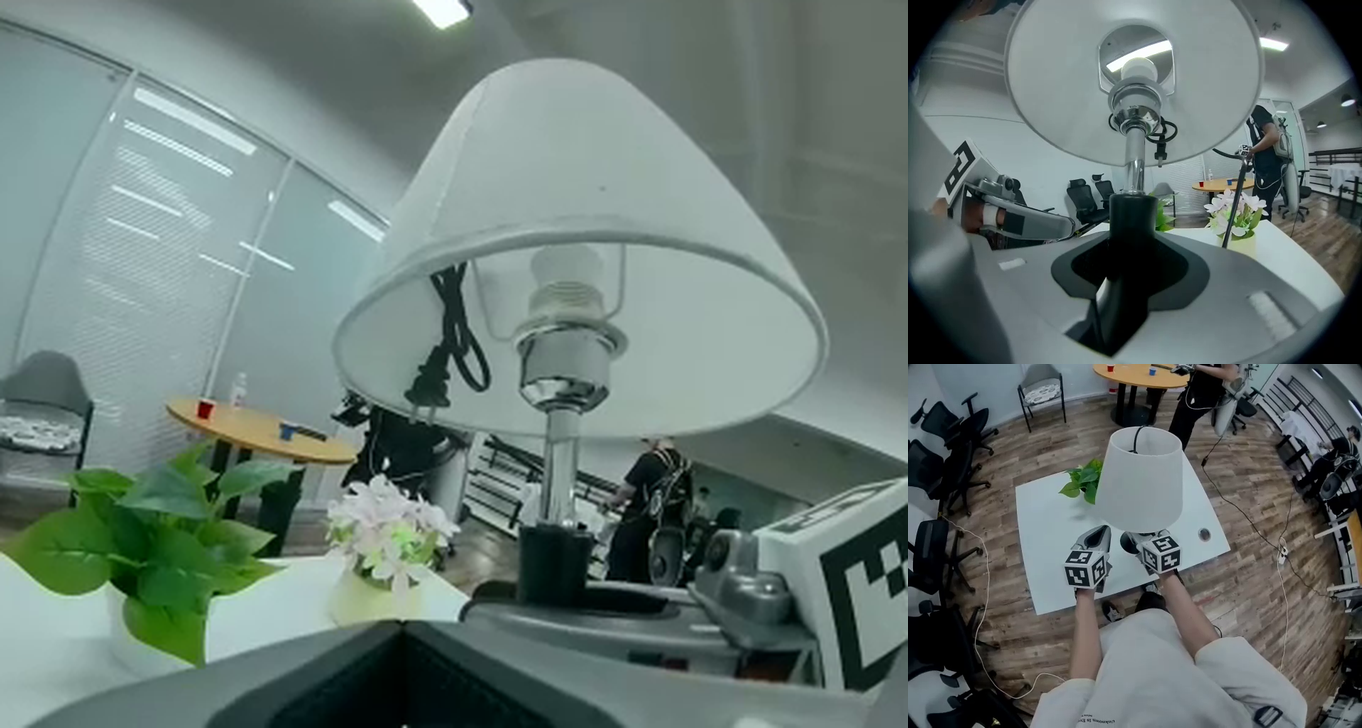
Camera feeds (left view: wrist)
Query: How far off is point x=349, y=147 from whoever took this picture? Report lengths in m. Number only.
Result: 2.372
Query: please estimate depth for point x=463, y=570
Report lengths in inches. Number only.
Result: 97.5
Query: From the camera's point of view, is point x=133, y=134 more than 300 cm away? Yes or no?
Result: No
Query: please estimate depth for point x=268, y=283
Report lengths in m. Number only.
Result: 2.109
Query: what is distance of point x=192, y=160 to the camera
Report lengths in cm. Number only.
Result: 166.5
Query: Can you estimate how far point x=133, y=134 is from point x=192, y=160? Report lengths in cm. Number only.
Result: 35.2
